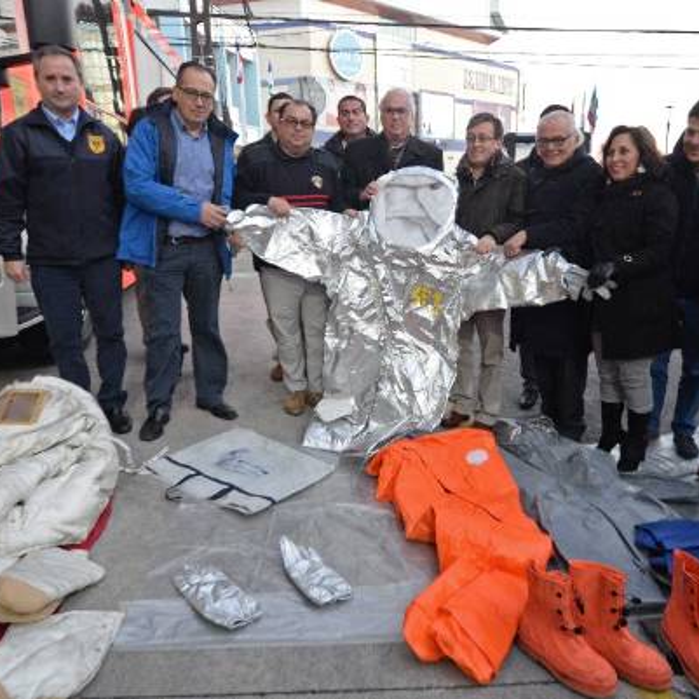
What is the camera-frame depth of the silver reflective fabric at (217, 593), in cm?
211.3
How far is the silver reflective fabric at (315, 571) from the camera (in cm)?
223.6
